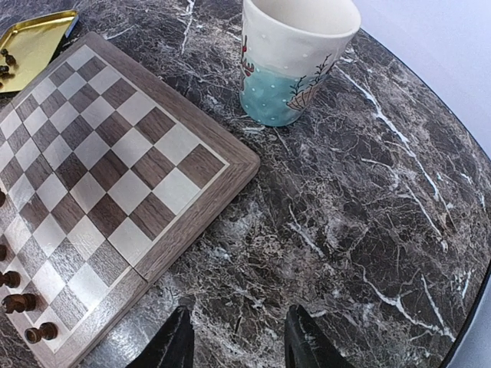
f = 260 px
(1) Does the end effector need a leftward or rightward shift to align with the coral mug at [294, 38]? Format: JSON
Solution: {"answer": "right"}
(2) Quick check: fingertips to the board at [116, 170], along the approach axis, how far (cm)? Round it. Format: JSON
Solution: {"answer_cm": 14}
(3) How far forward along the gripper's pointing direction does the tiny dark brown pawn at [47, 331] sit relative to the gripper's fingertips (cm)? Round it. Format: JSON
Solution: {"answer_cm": 3}
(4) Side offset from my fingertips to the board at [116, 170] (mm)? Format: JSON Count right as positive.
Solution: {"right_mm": -110}
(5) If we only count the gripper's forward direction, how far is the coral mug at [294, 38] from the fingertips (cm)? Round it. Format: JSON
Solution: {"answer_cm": 12}
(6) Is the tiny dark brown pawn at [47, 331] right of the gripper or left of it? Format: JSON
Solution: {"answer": "left"}
